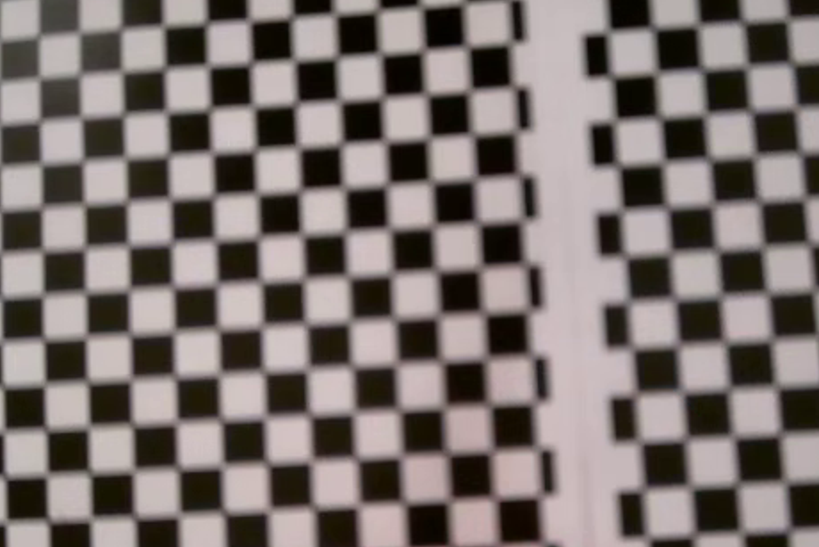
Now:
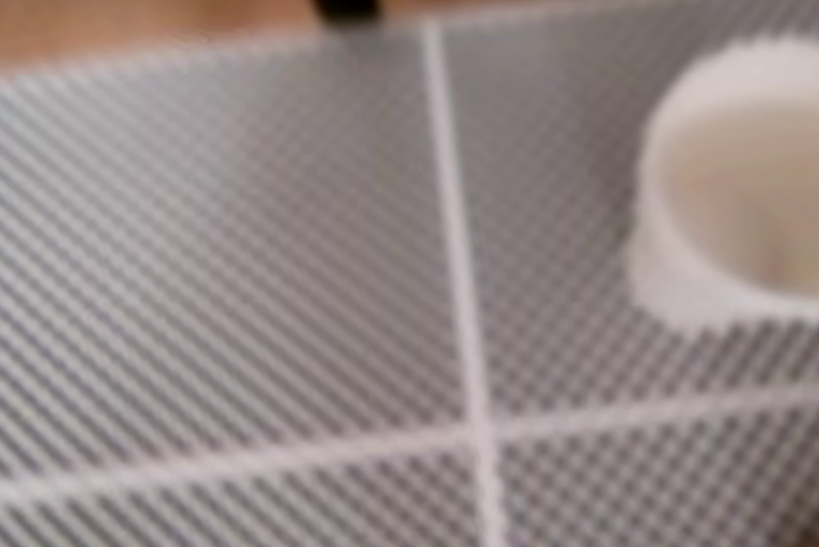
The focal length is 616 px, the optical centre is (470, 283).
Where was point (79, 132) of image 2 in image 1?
out of view
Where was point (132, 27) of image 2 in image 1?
out of view
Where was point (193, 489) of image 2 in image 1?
out of view
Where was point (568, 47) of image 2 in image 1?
out of view
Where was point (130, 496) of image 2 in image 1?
out of view
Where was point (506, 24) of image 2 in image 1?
out of view
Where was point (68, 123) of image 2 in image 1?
out of view
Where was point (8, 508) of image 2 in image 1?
out of view
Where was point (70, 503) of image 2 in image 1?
out of view
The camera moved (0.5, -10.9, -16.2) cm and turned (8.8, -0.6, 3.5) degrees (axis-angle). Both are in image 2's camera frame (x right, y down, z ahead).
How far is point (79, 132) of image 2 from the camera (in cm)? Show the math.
In image 1: out of view, so can't triangulate
Estimated depth ≈ 29.1 cm
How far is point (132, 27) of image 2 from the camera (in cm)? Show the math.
In image 1: out of view, so can't triangulate
Estimated depth ≈ 74.4 cm
